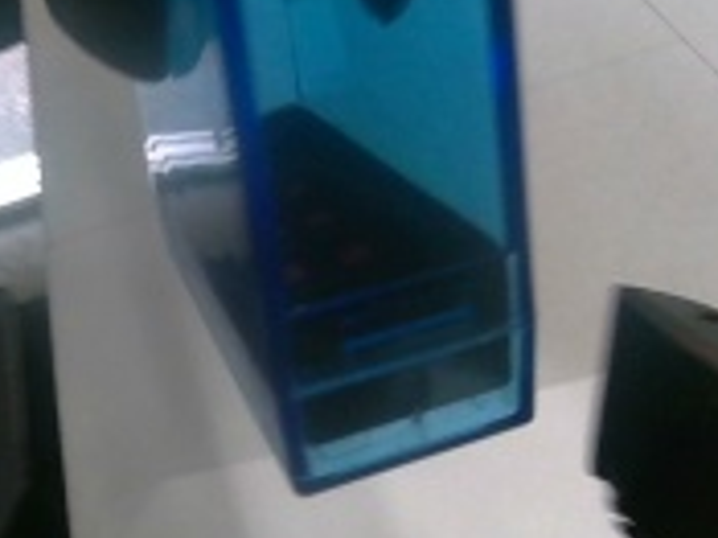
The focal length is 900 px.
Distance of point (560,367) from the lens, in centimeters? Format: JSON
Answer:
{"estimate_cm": 21.0}
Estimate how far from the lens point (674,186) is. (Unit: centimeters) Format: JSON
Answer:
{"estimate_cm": 24.0}
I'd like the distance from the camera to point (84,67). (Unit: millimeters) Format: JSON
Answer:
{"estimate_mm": 305}
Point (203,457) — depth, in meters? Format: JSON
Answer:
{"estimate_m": 0.203}
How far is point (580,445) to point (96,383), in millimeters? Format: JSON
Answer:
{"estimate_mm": 116}
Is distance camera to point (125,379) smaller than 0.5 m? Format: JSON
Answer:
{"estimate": true}
